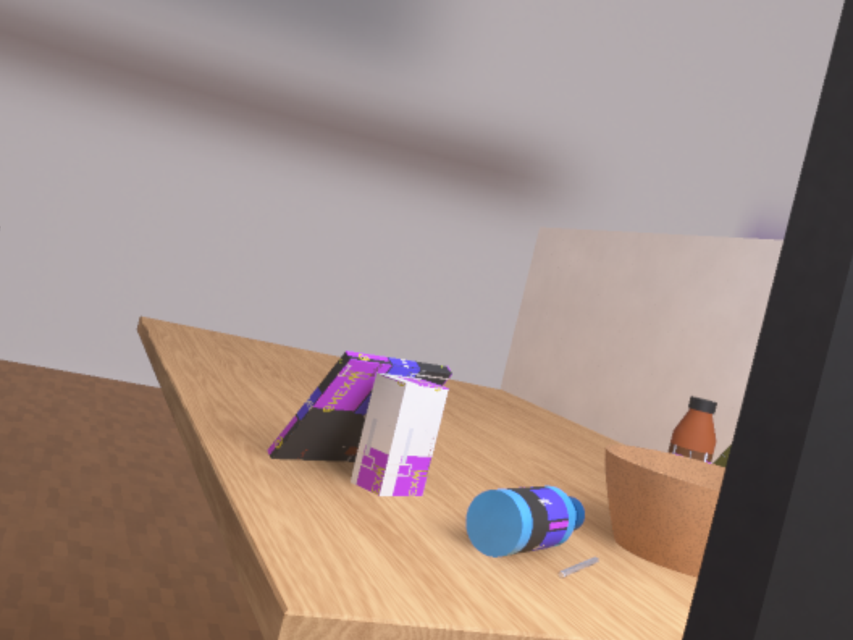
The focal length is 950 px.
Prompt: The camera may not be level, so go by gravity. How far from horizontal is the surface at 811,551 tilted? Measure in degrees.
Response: 90 degrees

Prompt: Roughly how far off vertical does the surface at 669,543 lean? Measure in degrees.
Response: 22 degrees

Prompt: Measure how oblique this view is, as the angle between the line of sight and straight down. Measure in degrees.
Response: 88 degrees

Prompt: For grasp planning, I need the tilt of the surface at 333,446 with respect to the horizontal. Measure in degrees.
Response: 57 degrees

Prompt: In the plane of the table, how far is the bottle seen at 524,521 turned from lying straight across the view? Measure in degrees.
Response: 53 degrees

